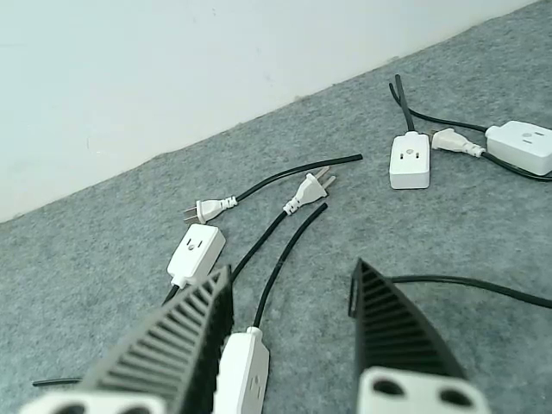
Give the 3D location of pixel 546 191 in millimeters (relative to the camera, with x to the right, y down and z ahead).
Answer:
(194, -12, 278)

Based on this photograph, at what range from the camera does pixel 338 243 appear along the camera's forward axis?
0.995 feet

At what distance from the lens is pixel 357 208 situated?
0.323 meters

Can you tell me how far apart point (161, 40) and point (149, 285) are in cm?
24.8

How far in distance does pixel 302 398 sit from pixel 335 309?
6.1 cm

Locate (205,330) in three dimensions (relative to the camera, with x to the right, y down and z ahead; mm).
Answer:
(-16, 29, 92)

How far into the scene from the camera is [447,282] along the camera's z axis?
25.3 centimetres

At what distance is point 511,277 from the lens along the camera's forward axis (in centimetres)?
24.3

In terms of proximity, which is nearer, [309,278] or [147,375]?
[147,375]

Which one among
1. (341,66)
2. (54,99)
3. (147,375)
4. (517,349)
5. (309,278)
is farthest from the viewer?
(341,66)

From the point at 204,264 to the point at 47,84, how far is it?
0.262 meters

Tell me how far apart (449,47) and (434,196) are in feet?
0.798

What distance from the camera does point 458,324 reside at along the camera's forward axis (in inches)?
9.17

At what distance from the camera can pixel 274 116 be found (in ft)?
1.536

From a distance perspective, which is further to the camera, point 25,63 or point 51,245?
point 51,245

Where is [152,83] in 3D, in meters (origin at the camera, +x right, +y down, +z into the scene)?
(-0.134, -0.137, 0.427)

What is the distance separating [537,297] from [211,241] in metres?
0.229

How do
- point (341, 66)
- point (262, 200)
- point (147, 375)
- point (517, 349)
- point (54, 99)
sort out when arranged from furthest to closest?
1. point (341, 66)
2. point (54, 99)
3. point (262, 200)
4. point (517, 349)
5. point (147, 375)

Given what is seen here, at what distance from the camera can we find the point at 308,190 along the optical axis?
0.337 meters

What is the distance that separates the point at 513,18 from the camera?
45.2 cm

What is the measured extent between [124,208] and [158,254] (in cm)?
9.9

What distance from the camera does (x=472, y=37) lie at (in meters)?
0.452

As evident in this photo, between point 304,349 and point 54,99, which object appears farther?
point 54,99
